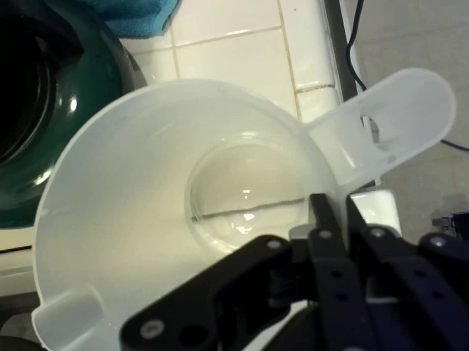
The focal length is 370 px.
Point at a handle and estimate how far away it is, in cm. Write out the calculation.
Location: (406, 103)
Edge pixels: (327, 158), (451, 88)
Size in the image = sqrt((451 - 327)**2 + (158 - 88)**2) = 142 px
Physical size ~ 5.6 cm
Depth = focal length * physical size / size in the image = 370 * 5.6 / 142 = 14.6 cm
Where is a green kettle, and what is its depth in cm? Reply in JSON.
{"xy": [38, 69], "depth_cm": 27.0}
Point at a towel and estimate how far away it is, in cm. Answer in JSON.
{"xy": [134, 10], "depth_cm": 34.8}
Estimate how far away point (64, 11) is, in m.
0.295
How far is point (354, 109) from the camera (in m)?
0.157
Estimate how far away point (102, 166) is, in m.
0.183
